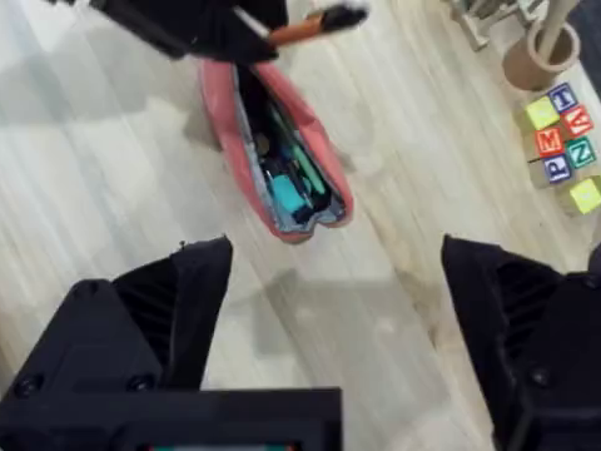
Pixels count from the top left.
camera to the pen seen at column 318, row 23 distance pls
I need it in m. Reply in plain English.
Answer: Around 0.239 metres.
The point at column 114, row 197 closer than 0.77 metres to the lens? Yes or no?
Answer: Yes.
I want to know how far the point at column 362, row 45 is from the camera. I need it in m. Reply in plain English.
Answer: Roughly 0.513 metres.
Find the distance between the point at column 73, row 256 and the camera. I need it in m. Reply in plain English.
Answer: 0.495 metres.
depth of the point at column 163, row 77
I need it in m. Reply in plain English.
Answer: 0.506 metres, roughly.
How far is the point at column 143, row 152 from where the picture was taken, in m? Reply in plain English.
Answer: Depth: 0.502 metres.
